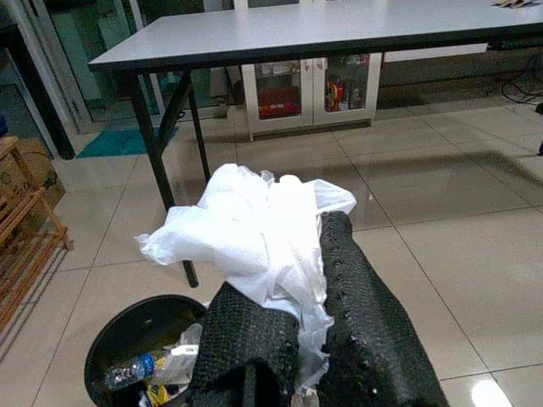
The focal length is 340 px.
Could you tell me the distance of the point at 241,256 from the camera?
0.206ft

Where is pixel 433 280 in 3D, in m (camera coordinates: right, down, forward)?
(0.484, 0.243, 1.034)

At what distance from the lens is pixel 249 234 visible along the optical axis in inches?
2.59

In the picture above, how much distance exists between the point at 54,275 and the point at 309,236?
1.33m

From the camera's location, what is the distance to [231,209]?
7.0cm

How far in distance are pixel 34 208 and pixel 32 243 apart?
138 mm

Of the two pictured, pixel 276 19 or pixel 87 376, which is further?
pixel 276 19

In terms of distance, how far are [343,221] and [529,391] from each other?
993mm

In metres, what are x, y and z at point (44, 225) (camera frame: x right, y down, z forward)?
(-0.910, 0.102, 1.369)

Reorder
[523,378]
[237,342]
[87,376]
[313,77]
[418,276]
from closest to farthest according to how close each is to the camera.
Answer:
[237,342] < [87,376] < [523,378] < [418,276] < [313,77]

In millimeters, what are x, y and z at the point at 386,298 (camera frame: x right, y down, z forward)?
(21, 18, 64)

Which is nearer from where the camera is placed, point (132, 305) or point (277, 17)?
point (132, 305)

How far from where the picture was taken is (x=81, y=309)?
1030 millimetres

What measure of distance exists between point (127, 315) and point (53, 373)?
360mm

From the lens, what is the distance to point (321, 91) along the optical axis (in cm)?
173.2

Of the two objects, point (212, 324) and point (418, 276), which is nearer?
point (212, 324)

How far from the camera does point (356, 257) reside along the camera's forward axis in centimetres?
7.1

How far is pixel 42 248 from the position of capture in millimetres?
1272

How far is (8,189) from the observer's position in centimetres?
121.4

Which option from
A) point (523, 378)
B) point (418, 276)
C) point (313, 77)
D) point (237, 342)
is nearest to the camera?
point (237, 342)

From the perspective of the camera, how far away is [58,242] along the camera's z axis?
3.943 feet

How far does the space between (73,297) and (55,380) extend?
26.7cm
